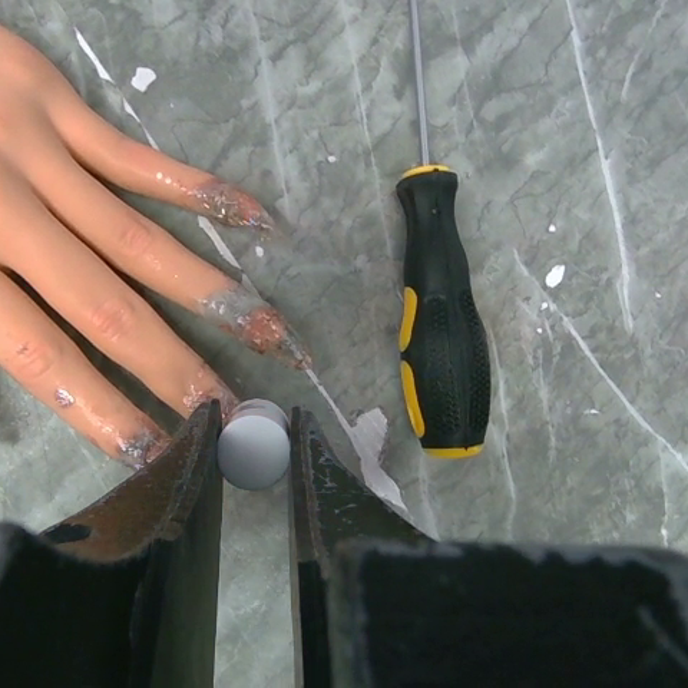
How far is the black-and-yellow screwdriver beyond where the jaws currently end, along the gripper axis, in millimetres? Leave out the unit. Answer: 29
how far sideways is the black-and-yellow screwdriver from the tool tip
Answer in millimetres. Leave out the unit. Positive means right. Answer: 49
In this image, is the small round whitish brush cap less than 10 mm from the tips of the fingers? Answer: no
